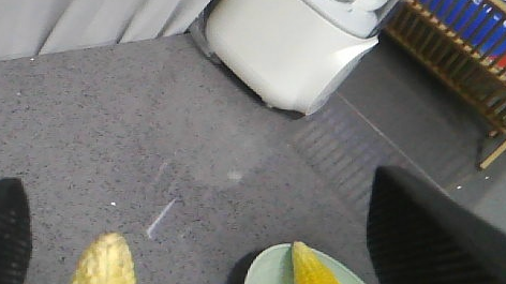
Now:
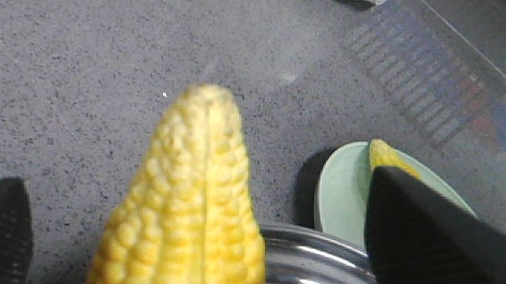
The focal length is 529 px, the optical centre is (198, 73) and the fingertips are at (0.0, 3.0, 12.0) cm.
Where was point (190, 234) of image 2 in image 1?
out of view
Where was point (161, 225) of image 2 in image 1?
out of view
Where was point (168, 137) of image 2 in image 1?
[85, 268]
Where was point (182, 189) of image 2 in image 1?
out of view
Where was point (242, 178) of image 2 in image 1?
out of view
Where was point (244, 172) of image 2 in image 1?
out of view
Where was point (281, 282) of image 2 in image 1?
out of view
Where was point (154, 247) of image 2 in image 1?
out of view
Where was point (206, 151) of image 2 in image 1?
[106, 276]
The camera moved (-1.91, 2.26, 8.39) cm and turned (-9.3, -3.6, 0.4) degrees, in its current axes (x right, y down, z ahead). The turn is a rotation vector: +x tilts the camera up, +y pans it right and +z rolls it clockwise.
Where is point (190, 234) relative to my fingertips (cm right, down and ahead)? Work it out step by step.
Same point in image 1: out of view, so can't triangulate
Estimated depth ≈ 10.9 cm
Right of the camera = (x − centre x) × depth / focal length = (190 − 198) × 10.9 / 529 = -0.2 cm
Down from the camera = (y − centre y) × depth / focal length = (234 − 73) × 10.9 / 529 = 3.3 cm
Offset = (right, down, depth) − fingertips = (-0.2, 3.3, 10.9) − (0.0, 3.0, 12.0) = (-0.2, 0.3, -1.1) cm
Between the fingers? yes
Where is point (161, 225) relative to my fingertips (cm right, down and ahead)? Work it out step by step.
Same point in image 1: out of view, so can't triangulate
Estimated depth ≈ 10.9 cm
Right of the camera = (x − centre x) × depth / focal length = (161 − 198) × 10.9 / 529 = -0.8 cm
Down from the camera = (y − centre y) × depth / focal length = (225 − 73) × 10.9 / 529 = 3.1 cm
Offset = (right, down, depth) − fingertips = (-0.8, 3.1, 10.9) − (0.0, 3.0, 12.0) = (-0.8, 0.1, -1.1) cm
Between the fingers? yes
